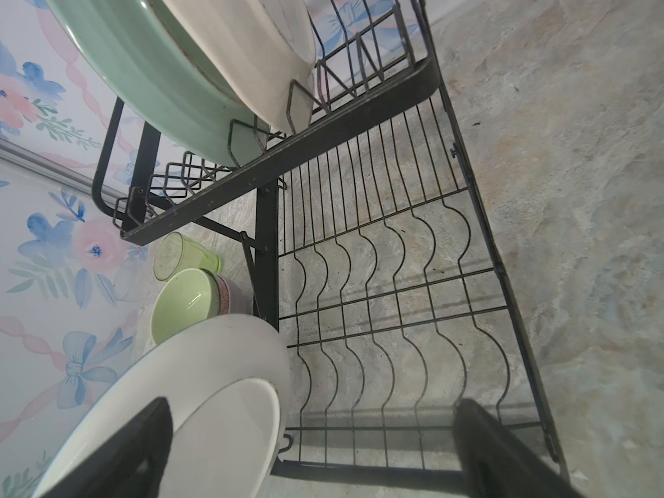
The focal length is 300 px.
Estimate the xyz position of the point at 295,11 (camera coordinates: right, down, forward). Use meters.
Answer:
(-0.027, -0.159, 0.209)

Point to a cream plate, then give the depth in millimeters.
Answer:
[233, 36], 128 millimeters

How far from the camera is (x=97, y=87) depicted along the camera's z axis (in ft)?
1.65

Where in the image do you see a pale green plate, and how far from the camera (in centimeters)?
(142, 58), 13.8 centimeters

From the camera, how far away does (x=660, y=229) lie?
26.8 cm

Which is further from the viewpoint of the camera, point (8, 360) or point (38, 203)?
point (38, 203)

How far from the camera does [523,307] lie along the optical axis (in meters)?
0.30

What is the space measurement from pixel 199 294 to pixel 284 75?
1.207 feet

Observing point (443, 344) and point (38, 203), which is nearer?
point (443, 344)

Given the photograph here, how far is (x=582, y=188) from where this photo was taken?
0.30m

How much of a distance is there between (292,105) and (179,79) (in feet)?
0.20

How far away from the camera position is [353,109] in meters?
0.15

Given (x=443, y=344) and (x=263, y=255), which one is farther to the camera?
(x=263, y=255)

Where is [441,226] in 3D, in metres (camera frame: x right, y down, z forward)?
(0.128, -0.026, 0.363)

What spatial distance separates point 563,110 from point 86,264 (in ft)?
2.97

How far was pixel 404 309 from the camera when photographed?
339 mm

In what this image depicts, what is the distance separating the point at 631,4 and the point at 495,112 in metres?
0.15

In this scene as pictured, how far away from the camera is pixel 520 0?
0.40m

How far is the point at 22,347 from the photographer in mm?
527
